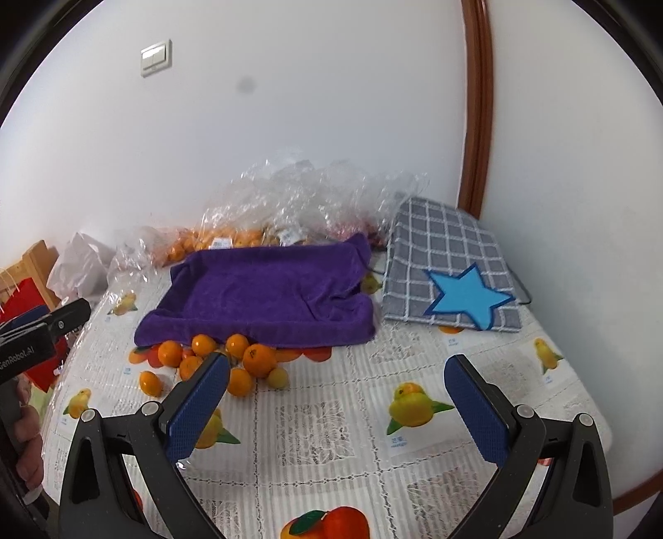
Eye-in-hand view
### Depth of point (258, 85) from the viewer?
Roughly 427 mm

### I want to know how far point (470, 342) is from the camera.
Roughly 328 mm

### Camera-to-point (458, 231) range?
Roughly 483 mm

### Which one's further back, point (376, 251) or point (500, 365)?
Point (376, 251)

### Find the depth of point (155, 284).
Roughly 447 mm

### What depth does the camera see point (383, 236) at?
Roughly 487 mm

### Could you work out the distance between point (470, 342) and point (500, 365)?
Roughly 59 mm

